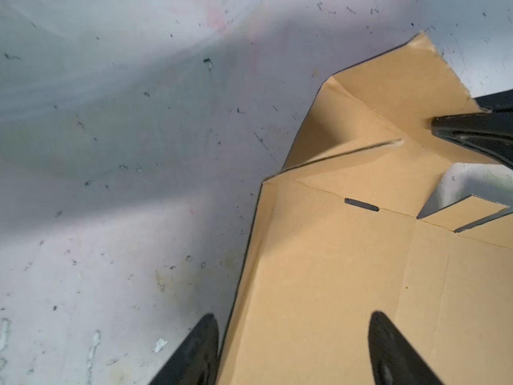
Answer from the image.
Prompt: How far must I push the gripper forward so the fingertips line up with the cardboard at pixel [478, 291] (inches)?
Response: 4.3 in

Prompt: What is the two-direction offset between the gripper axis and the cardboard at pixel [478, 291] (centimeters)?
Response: 17.9 cm to the right, 11.6 cm down

